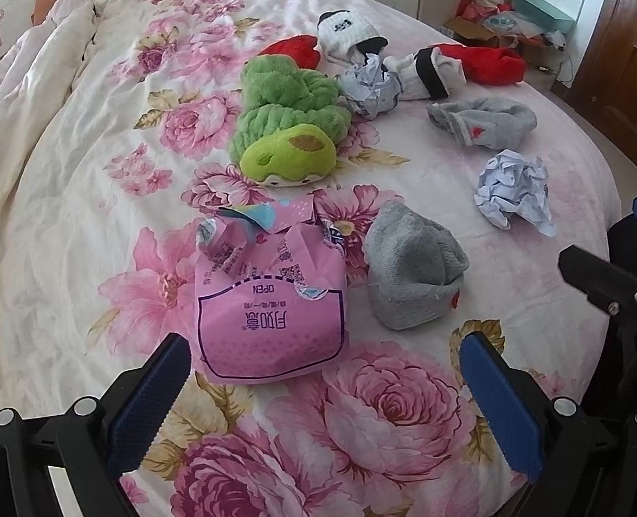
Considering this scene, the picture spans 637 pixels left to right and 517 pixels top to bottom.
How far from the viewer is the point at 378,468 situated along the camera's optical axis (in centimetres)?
15.0

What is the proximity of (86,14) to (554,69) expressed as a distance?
6.297ft

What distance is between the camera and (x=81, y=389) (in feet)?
0.565

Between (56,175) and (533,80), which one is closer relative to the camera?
(56,175)

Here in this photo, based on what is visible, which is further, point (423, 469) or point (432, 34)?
point (432, 34)

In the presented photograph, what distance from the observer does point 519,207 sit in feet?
0.663

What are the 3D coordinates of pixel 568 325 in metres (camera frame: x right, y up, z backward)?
(0.183, -0.052, -0.191)

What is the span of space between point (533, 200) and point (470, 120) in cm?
8.8

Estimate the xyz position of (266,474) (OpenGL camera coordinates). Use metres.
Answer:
(-0.027, -0.113, -0.146)

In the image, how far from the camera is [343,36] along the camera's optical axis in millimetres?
341

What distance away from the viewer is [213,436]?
0.506 ft

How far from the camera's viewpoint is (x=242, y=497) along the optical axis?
0.136 meters

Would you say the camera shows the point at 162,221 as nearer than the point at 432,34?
Yes

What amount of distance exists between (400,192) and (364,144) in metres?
0.064

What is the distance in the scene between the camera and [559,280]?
20.5 cm

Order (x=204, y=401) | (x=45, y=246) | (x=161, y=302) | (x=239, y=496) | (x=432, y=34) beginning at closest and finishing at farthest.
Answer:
(x=239, y=496)
(x=204, y=401)
(x=161, y=302)
(x=45, y=246)
(x=432, y=34)

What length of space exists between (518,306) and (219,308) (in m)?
0.188

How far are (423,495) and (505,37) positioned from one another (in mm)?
1515

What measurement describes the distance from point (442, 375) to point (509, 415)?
0.360 ft

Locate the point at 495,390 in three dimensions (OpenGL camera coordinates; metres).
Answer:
(0.051, -0.039, -0.081)

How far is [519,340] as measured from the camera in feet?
0.610

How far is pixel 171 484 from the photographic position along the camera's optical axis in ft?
0.449

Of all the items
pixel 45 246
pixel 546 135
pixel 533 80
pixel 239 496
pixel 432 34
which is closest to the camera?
pixel 239 496
